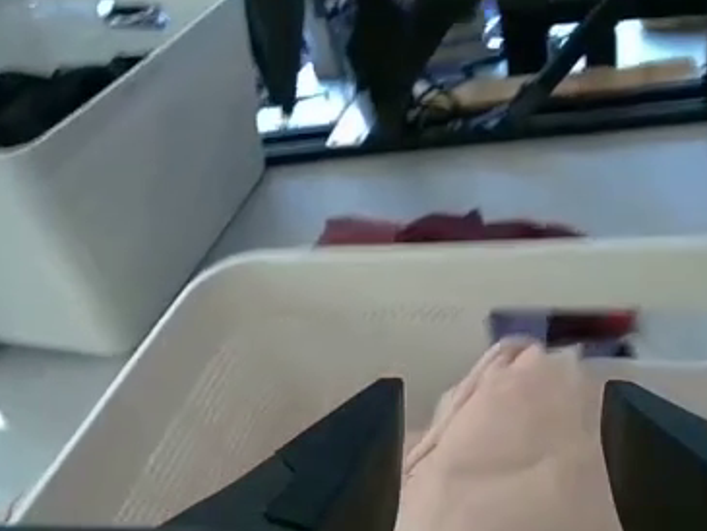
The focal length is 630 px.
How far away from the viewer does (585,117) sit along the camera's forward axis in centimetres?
67.2

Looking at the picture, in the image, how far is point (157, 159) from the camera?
579 millimetres

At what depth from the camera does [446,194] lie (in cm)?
65.4

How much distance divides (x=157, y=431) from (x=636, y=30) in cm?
82.2

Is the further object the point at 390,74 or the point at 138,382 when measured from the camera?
the point at 390,74

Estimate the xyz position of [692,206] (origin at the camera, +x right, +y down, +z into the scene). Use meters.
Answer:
(0.303, -0.053, 0.530)

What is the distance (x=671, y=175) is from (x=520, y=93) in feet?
0.622

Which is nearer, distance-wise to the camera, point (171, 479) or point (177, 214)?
point (171, 479)

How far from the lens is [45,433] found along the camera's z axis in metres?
0.541

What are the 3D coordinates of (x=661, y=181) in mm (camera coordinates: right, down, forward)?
(294, -81, 572)

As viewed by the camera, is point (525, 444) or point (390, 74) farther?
point (390, 74)

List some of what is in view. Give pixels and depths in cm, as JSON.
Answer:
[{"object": "pale pink garment", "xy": [510, 502], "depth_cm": 20.4}]

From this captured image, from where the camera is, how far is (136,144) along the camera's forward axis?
546mm

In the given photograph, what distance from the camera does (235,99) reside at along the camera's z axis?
698 millimetres

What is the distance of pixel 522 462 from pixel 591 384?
0.125ft

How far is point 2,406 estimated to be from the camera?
0.586 meters

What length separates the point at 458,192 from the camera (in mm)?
652

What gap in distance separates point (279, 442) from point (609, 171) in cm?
47.1
